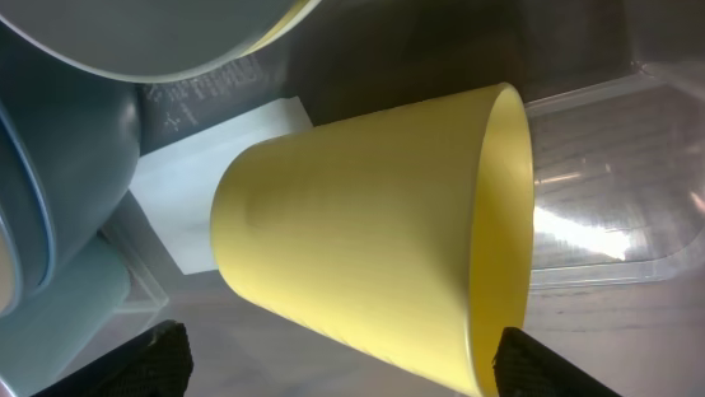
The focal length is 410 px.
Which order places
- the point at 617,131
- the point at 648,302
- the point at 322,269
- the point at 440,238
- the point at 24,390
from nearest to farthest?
the point at 440,238 < the point at 322,269 < the point at 617,131 < the point at 648,302 < the point at 24,390

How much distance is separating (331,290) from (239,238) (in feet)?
0.117

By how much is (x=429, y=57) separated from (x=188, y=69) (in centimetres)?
7.8

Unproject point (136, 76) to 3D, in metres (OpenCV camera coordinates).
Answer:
(-0.051, -0.029, 0.097)

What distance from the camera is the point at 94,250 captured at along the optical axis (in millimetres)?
233

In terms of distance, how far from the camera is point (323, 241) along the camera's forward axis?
0.327ft

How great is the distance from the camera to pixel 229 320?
262 millimetres

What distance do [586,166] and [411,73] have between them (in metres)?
0.065

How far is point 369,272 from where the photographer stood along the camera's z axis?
0.301ft

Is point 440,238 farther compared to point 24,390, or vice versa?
point 24,390

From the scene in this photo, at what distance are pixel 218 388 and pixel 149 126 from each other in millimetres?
229

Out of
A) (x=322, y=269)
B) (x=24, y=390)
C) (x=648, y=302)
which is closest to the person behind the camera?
(x=322, y=269)

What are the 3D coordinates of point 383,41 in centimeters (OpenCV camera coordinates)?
(1.0, -5.2, 13.8)

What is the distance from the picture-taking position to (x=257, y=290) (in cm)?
12.3

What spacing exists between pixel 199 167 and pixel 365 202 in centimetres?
12.8

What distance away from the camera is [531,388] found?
0.256 ft

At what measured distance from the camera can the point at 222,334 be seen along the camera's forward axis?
276mm

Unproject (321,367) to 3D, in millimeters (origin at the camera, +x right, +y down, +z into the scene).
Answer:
(-19, 105, 254)

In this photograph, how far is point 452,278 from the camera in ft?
0.258

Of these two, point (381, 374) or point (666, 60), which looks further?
point (381, 374)

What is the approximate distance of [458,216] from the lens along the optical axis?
0.078 metres

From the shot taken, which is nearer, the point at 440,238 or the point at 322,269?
the point at 440,238

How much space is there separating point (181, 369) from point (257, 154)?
0.067 metres
